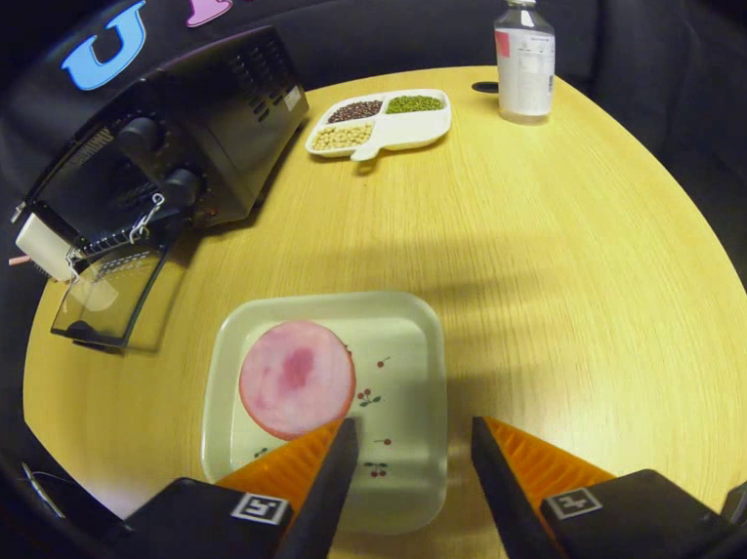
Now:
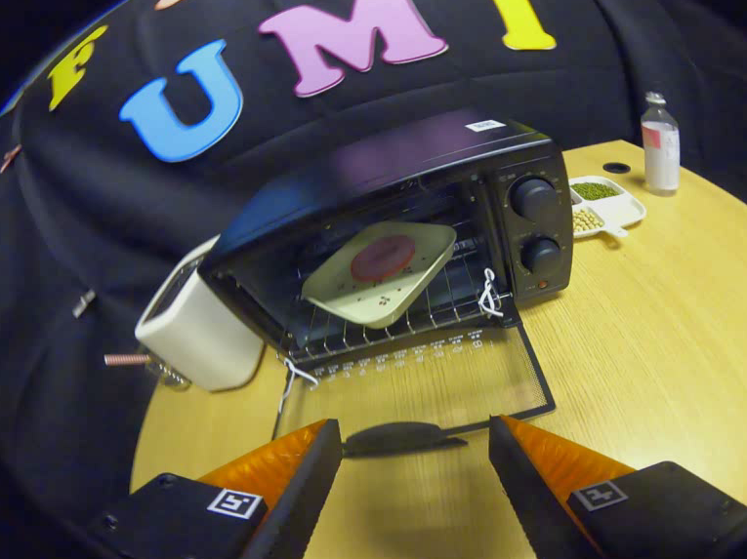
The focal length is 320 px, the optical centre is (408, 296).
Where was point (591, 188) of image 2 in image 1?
[413, 102]
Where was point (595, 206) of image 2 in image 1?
[382, 121]
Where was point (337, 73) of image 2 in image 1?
[225, 4]
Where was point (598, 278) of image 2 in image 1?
[304, 209]
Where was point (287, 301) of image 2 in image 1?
[90, 218]
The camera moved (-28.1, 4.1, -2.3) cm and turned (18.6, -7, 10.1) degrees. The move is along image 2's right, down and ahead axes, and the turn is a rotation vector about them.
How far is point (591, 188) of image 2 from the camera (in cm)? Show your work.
Match in image 1: (413, 102)
Lens distortion: too large to triangulate
Estimated depth ≈ 42.2 cm
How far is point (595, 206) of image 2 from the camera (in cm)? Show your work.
Match in image 1: (382, 121)
Lens distortion: too large to triangulate
Estimated depth ≈ 38.2 cm
